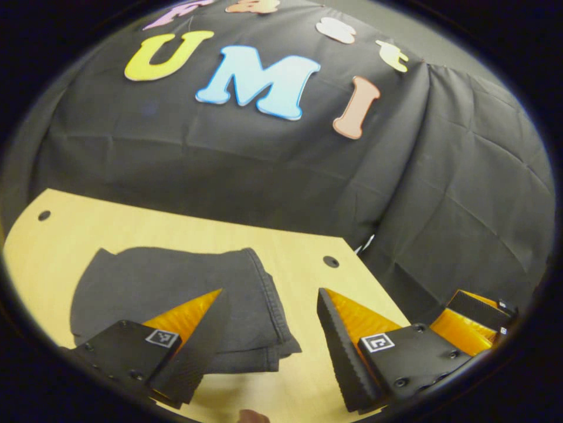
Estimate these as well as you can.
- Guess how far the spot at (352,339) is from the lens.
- 0.07 metres.
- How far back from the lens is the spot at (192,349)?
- 0.06 metres.
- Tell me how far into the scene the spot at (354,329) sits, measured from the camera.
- 0.08 metres.
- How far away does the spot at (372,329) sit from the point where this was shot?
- 0.07 metres.
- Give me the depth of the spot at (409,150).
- 0.54 metres.
